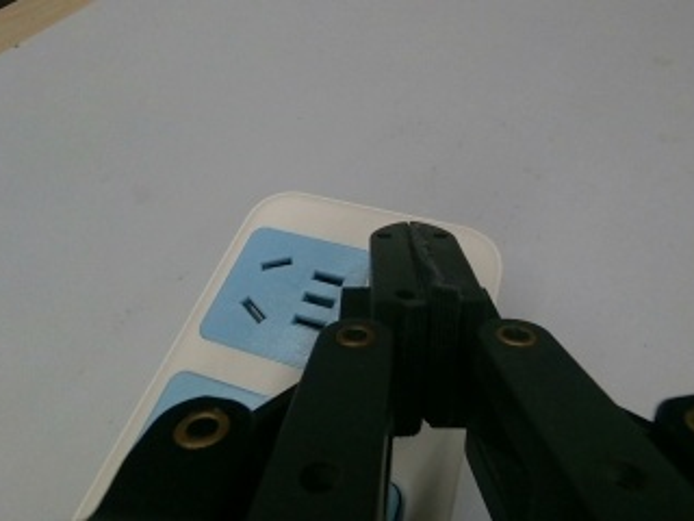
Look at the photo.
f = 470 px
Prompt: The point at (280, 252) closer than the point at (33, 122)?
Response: yes

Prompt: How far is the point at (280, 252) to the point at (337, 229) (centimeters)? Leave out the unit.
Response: 1.7

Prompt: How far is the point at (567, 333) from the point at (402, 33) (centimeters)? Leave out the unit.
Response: 15.6

